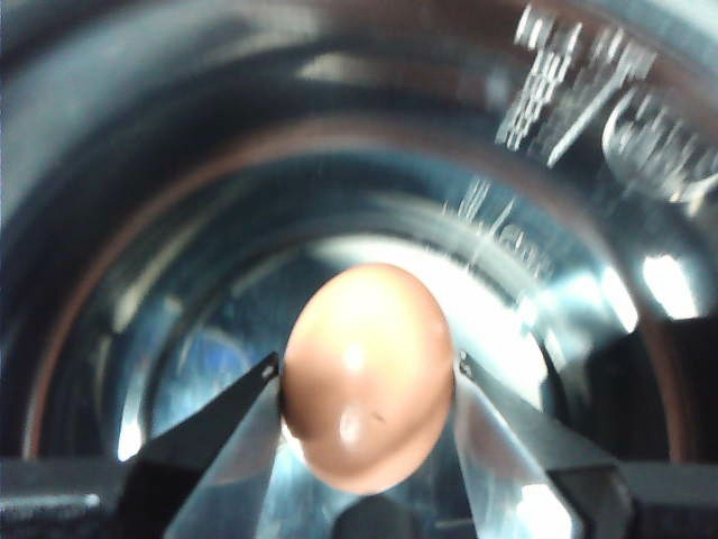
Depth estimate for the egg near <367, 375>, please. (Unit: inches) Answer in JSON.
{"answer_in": 4.4}
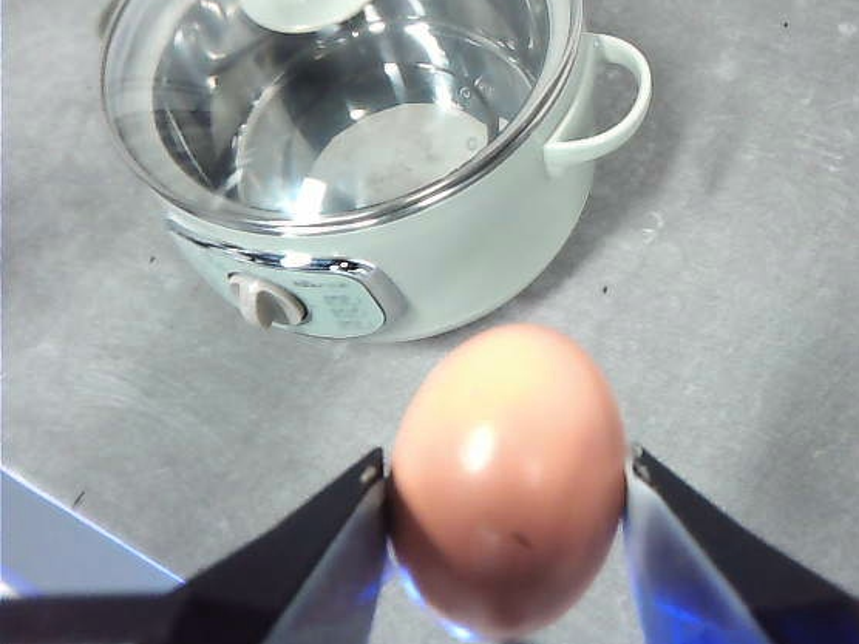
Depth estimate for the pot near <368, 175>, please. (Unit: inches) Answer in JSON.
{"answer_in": 17.5}
